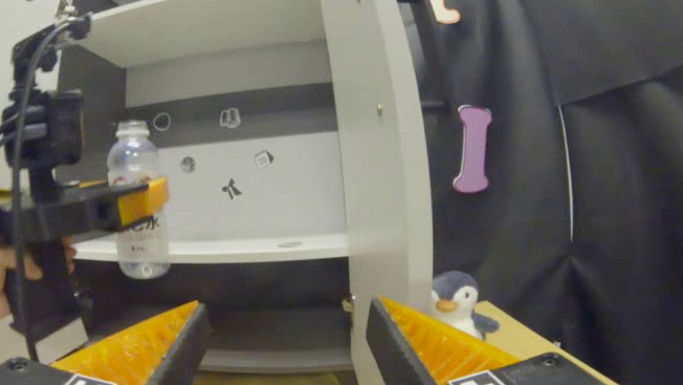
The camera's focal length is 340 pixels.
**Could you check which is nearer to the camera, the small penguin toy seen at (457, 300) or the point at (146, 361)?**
the point at (146, 361)

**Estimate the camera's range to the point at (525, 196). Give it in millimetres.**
1010 mm

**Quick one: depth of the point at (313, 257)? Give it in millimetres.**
425 mm

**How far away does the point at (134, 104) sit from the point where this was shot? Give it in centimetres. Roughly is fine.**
68 cm

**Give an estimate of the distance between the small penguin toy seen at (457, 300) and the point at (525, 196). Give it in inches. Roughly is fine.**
26 in

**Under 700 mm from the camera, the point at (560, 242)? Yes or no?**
no

